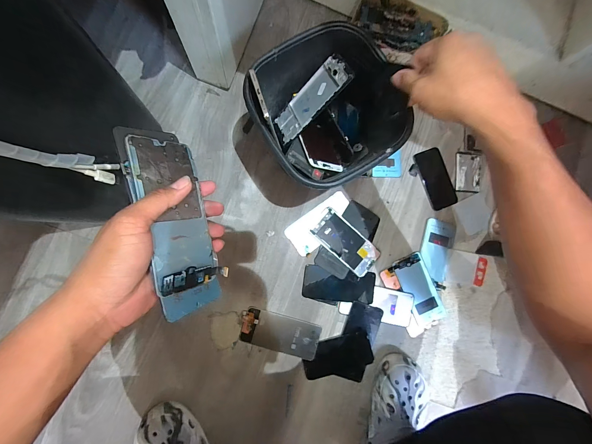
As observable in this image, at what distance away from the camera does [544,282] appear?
25.3cm

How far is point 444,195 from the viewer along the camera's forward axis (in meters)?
0.61

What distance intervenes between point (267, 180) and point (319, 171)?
16.3 cm

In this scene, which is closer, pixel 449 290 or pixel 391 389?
pixel 391 389

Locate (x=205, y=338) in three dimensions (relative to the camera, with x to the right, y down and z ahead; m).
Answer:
(-0.178, 0.230, 0.524)

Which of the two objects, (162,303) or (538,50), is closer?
(162,303)

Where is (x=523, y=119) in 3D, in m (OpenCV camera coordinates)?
(0.207, -0.093, 0.240)

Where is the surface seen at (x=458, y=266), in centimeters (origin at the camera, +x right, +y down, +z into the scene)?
(37.0, 10.1, 60.2)

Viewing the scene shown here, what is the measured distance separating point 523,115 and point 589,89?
660 mm

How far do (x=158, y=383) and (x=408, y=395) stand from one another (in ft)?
1.59

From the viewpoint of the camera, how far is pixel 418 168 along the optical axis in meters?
0.61

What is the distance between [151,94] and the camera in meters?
0.55

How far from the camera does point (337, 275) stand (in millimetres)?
563

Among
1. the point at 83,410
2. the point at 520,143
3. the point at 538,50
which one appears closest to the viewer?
the point at 520,143

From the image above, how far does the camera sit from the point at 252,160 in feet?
1.88

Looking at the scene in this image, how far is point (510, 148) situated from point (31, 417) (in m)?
0.43

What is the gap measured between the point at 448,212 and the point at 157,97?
0.69 metres

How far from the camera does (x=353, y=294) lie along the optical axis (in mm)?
563

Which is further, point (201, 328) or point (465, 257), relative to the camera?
point (465, 257)

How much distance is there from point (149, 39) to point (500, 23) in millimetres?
733

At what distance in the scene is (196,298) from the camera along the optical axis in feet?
0.89

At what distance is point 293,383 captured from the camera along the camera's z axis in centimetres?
54.0

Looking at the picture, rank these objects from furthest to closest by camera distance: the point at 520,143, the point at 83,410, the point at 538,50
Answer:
the point at 538,50, the point at 83,410, the point at 520,143
